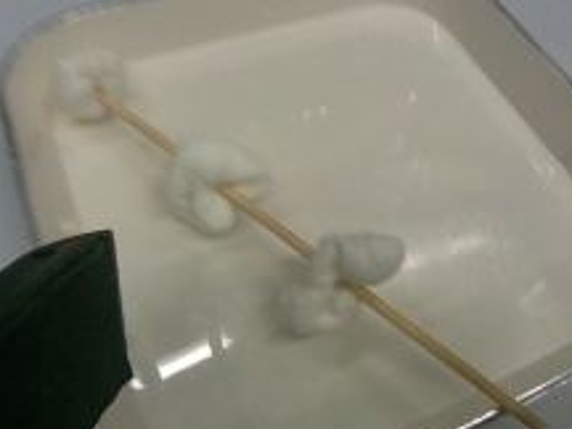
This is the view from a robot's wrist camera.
Q: In this picture, how far from the camera is the cream square tray @ (523, 165)?
A: I'd estimate 16.9 centimetres.
Q: In this picture, how far from the camera is pixel (101, 72)?
A: I'd estimate 17.9 centimetres.
Q: In this picture, how far from the camera is the thin wooden skewer @ (419, 334)?
A: I'd estimate 13.3 centimetres.
